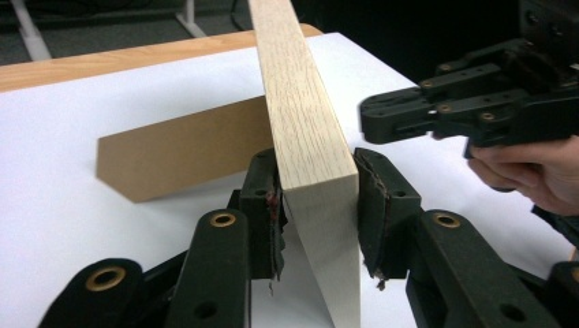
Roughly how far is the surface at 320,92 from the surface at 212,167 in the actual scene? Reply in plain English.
The estimated distance from the surface at 212,167 to the surface at 320,92 is 0.168 meters.
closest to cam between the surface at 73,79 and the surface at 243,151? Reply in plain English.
Of the surface at 243,151 and the surface at 73,79, the one nearer the lens is the surface at 243,151.
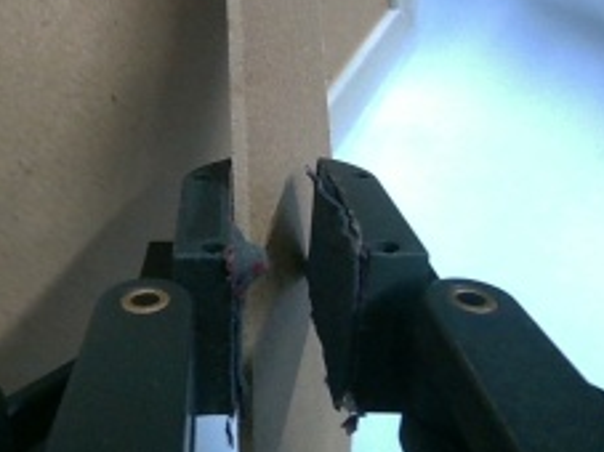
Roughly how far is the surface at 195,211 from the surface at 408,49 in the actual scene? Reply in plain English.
The estimated distance from the surface at 408,49 to the surface at 195,211 is 0.217 meters.
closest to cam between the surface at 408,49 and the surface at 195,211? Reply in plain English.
Of the surface at 195,211 and the surface at 408,49, the one nearer the lens is the surface at 195,211.
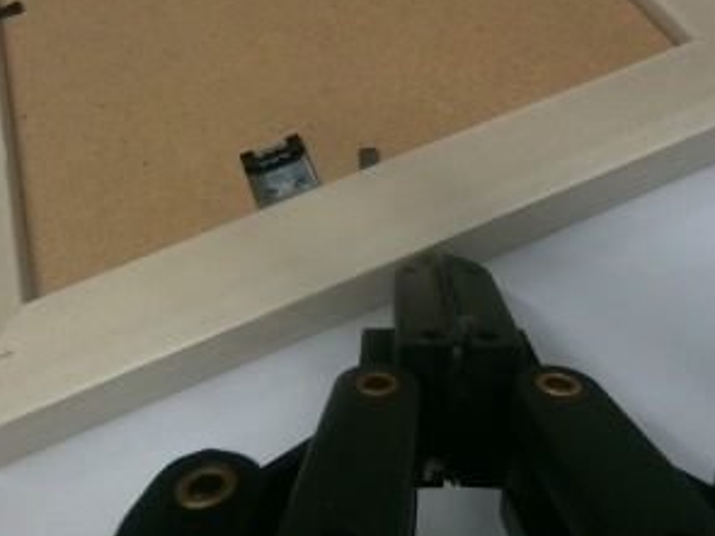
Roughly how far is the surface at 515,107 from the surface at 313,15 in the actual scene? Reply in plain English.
The estimated distance from the surface at 313,15 to the surface at 515,107 is 0.078 meters.
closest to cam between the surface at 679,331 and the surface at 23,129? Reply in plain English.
Of the surface at 23,129 and the surface at 679,331, the one nearer the lens is the surface at 679,331.
